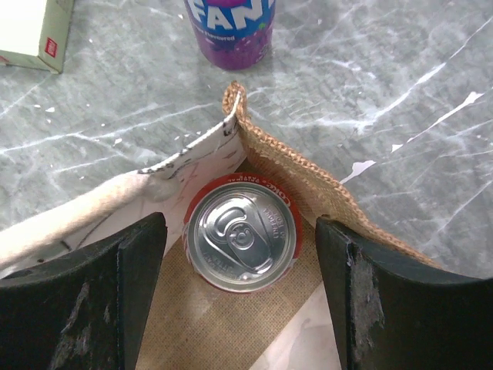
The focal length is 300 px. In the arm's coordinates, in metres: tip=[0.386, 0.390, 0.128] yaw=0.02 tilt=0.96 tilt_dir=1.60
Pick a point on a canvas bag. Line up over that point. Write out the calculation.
Canvas bag: pixel (202, 327)
Where the gripper would land: (246, 217)
Gap right in the picture ≈ -0.039 m
Gap up in the picture ≈ -0.097 m
Picture right, in the arm's axes = (cos(yaw), sin(yaw)) = (cos(0.02), sin(0.02)) = (1.000, 0.020)
Picture up, in the arm's axes = (-sin(yaw), cos(yaw)) = (-0.020, 1.000)
Move = gap right × picture right + gap up × picture up = -0.039 × (1.000, 0.020) + (-0.097) × (-0.020, 1.000) = (-0.037, -0.098) m
Target = tip + move = (0.386, 0.390) + (-0.037, -0.098) = (0.349, 0.292) m
Distance to move = √((-0.037)² + (-0.098)²) = 0.105 m
Lined up before moving (within 0.02 m)? 0.105 ≥ 0.02, so no
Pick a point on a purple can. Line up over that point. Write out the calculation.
Purple can: pixel (232, 28)
Where the gripper would land: (246, 217)
Gap right in the picture ≈ -0.012 m
Gap up in the picture ≈ 0.121 m
Picture right, in the arm's axes = (cos(yaw), sin(yaw)) = (cos(0.02), sin(0.02)) = (1.000, 0.020)
Picture up, in the arm's axes = (-sin(yaw), cos(yaw)) = (-0.020, 1.000)
Move = gap right × picture right + gap up × picture up = -0.012 × (1.000, 0.020) + 0.121 × (-0.020, 1.000) = (-0.014, 0.121) m
Target = tip + move = (0.386, 0.390) + (-0.014, 0.121) = (0.372, 0.511) m
Distance to move = √((-0.014)² + 0.121²) = 0.122 m
Lined up before moving (within 0.02 m)? 0.122 ≥ 0.02, so no
